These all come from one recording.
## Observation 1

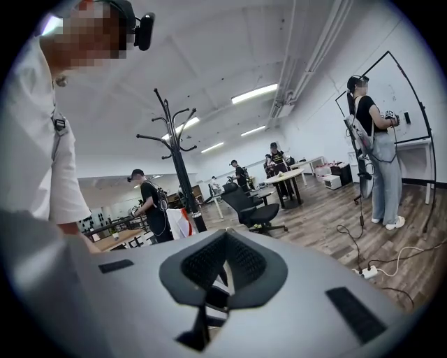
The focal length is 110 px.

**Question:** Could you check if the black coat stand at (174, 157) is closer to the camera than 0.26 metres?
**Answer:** no

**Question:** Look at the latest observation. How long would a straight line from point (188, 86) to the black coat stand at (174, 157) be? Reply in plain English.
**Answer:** approx 2.84 metres

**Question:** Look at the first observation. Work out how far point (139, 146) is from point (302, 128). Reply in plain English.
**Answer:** They're about 6.25 metres apart.

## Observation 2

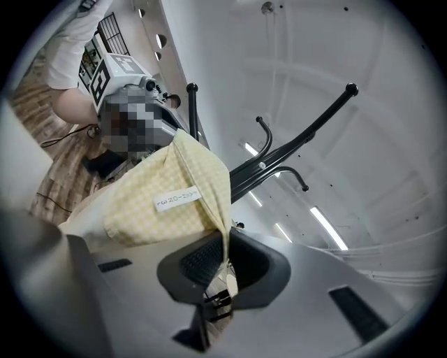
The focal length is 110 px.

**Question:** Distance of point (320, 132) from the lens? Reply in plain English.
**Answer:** 1.57 metres, roughly.

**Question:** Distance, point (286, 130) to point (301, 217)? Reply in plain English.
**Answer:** Around 2.89 metres.

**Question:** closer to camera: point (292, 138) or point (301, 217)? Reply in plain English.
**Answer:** That's point (292, 138).

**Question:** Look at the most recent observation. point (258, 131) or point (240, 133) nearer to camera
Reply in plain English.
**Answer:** Point (258, 131) is nearer the lens.

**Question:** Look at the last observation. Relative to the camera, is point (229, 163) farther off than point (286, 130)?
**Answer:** yes

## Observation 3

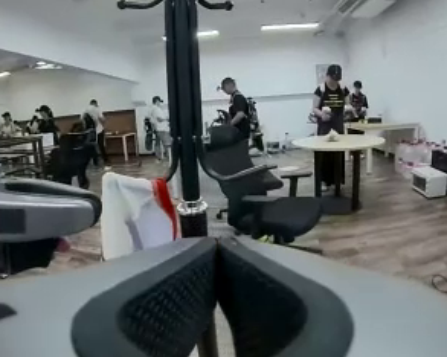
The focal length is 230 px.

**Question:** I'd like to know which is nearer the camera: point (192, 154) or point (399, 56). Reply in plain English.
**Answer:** Closer: point (192, 154)

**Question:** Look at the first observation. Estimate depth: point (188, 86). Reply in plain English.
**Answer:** Close to 2.14 metres.

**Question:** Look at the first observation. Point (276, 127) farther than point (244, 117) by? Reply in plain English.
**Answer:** by 0.92 metres

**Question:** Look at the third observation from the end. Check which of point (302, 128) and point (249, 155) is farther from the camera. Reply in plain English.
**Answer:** Point (249, 155) is more distant.

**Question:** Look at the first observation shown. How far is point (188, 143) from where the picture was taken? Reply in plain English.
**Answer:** I'd say 4.95 metres.

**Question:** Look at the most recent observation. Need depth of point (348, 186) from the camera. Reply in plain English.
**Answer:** Around 2.94 metres.

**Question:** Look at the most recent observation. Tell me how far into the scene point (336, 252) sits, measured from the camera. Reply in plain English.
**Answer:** About 1.73 metres from the camera.

